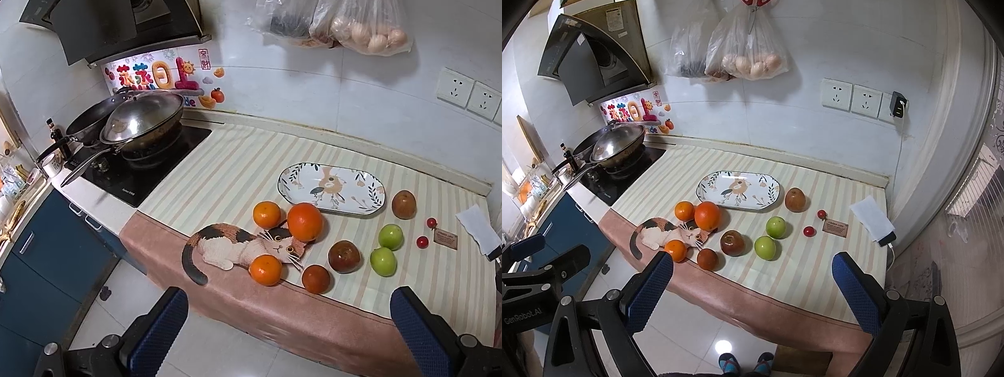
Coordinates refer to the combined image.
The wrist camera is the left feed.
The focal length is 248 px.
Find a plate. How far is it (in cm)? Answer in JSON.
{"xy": [331, 187], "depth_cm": 64.6}
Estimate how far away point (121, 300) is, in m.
1.205
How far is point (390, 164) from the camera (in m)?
0.717
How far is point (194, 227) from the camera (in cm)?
58.5
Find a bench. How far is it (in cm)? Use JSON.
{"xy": [427, 192], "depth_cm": 64.2}
